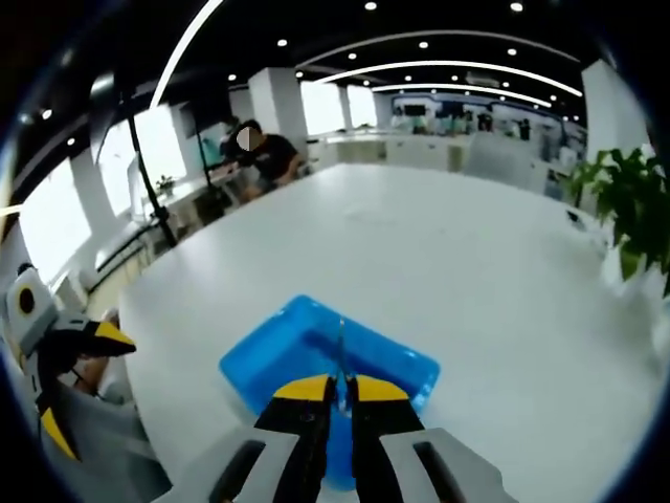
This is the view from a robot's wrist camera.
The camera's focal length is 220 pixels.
> I'm wondering how far the point at (507, 374) is from the blue container at (304, 352). Report lengths in inches. Answer in a sentence.
The straight-line distance between the blue container at (304, 352) and the point at (507, 374) is 9.3 inches.
> From the point at (427, 158), how far is the point at (216, 238)? Report lengths in inches. Answer in a sentence.
From the point at (427, 158) to the point at (216, 238) it is 94.0 inches.
> Does the point at (442, 113) appear deeper in the image than the point at (507, 374)? Answer yes or no.
yes
> I'd like to know which is nearer the camera: the point at (362, 101) or the blue container at (304, 352). Answer in a sentence.
Comparing how far the point at (362, 101) and the blue container at (304, 352) are from the camera, the nearer is the blue container at (304, 352).
> How far does the camera sit from the point at (216, 238)? Report lengths in inches. Answer in a sentence.
In this image, the depth of the point at (216, 238) is roughly 22.1 inches.
> How much more distant from the viewpoint is the point at (427, 158) than the point at (208, 155)? Report lengths in inches. Answer in a sentence.
Seen from the camera, the point at (427, 158) lies further off than the point at (208, 155) by about 29.2 inches.
> Say the depth of the point at (427, 280). Report lengths in inches. Answer in a sentence.
The point at (427, 280) lies at roughly 12.3 inches from the camera.
> What is the Euclidean distance between the point at (208, 155) and the point at (442, 113)? Report lengths in inches. Answer in a sentence.
The actual distance between the point at (208, 155) and the point at (442, 113) is close to 198.8 inches.
